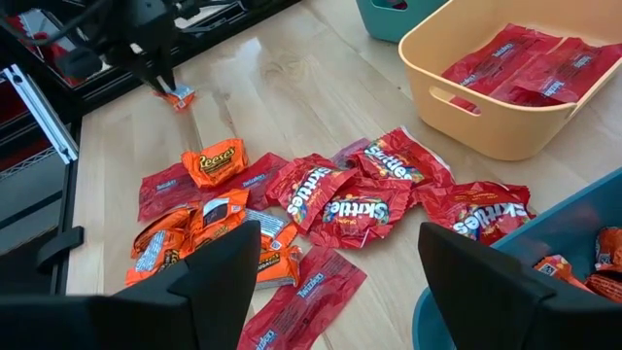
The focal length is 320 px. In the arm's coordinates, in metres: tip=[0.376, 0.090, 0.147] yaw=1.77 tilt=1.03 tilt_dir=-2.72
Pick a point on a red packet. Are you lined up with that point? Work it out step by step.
Red packet: at (303, 307)
Spot straight below the gripper: (399, 321)
Error right in the image ≈ -0.070 m
Error up in the image ≈ 0.013 m
Image right, in the arm's axes = (cos(yaw), sin(yaw)) = (cos(1.77), sin(1.77)) = (-0.198, 0.980)
Image up, in the arm's axes = (-sin(yaw), cos(yaw)) = (-0.980, -0.198)
Move = error right * image right + error up * image up = -0.070 * (-0.198, 0.980) + 0.013 * (-0.980, -0.198) = (0.001, -0.071) m
Goal = tip + move = (0.376, 0.090) + (0.001, -0.071) = (0.377, 0.019) m
Length of the move = sqrt(0.001^2 + (-0.071)^2) = 0.071 m
Lined up (within 0.02 m)? 0.071 >= 0.02, so no
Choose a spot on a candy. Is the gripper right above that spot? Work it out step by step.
Candy: at (365, 208)
Spot straight below the gripper: (399, 321)
Error right in the image ≈ -0.011 m
Error up in the image ≈ 0.085 m
Image right, in the arm's axes = (cos(yaw), sin(yaw)) = (cos(1.77), sin(1.77)) = (-0.198, 0.980)
Image up, in the arm's axes = (-sin(yaw), cos(yaw)) = (-0.980, -0.198)
Move = error right * image right + error up * image up = -0.011 * (-0.198, 0.980) + 0.085 * (-0.980, -0.198) = (-0.081, -0.028) m
Goal = tip + move = (0.376, 0.090) + (-0.081, -0.028) = (0.295, 0.062) m
Length of the move = sqrt((-0.081)^2 + (-0.028)^2) = 0.086 m
Lined up (within 0.02 m)? 0.086 >= 0.02, so no
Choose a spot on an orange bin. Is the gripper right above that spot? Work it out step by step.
Orange bin: at (510, 130)
Spot straight below the gripper: (399, 321)
Error right in the image ≈ 0.105 m
Error up in the image ≈ 0.114 m
Image right, in the arm's axes = (cos(yaw), sin(yaw)) = (cos(1.77), sin(1.77)) = (-0.198, 0.980)
Image up, in the arm's axes = (-sin(yaw), cos(yaw)) = (-0.980, -0.198)
Move = error right * image right + error up * image up = 0.105 * (-0.198, 0.980) + 0.114 * (-0.980, -0.198) = (-0.133, 0.080) m
Goal = tip + move = (0.376, 0.090) + (-0.133, 0.080) = (0.243, 0.170) m
Length of the move = sqrt((-0.133)^2 + 0.080^2) = 0.155 m
Lined up (within 0.02 m)? 0.155 >= 0.02, so no
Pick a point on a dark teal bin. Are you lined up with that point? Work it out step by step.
Dark teal bin: at (390, 22)
Spot straight below the gripper: (399, 321)
Error right in the image ≈ 0.045 m, after correcting for the viewing angle (in raw pixels, the point is left of the landing spot)
Error up in the image ≈ 0.322 m
Image right, in the arm's axes = (cos(yaw), sin(yaw)) = (cos(1.77), sin(1.77)) = (-0.198, 0.980)
Image up, in the arm's axes = (-sin(yaw), cos(yaw)) = (-0.980, -0.198)
Move = error right * image right + error up * image up = 0.045 * (-0.198, 0.980) + 0.322 * (-0.980, -0.198) = (-0.324, -0.020) m
Goal = tip + move = (0.376, 0.090) + (-0.324, -0.020) = (0.052, 0.070) m
Length of the move = sqrt((-0.324)^2 + (-0.020)^2) = 0.325 m
Lined up (within 0.02 m)? 0.325 >= 0.02, so no
